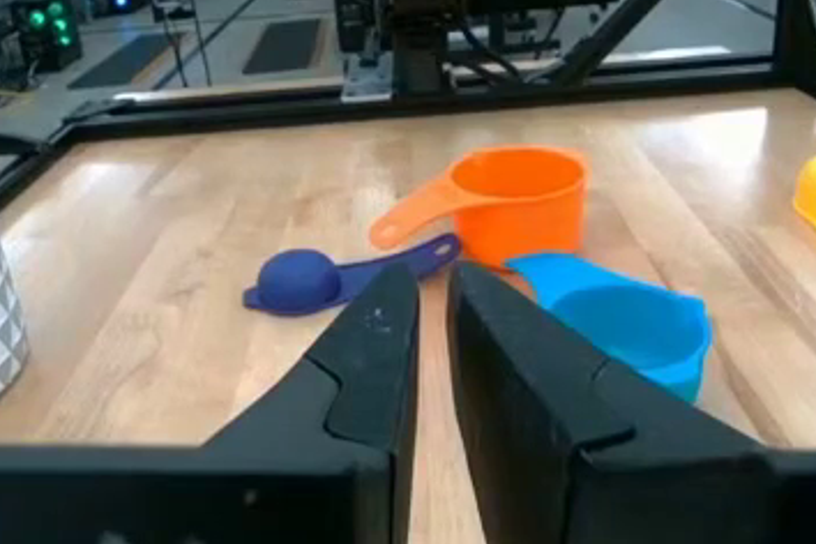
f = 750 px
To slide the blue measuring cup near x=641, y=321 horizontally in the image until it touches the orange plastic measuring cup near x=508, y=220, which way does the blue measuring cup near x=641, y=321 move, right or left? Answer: left
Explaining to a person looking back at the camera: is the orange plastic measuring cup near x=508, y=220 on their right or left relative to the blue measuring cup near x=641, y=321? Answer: right
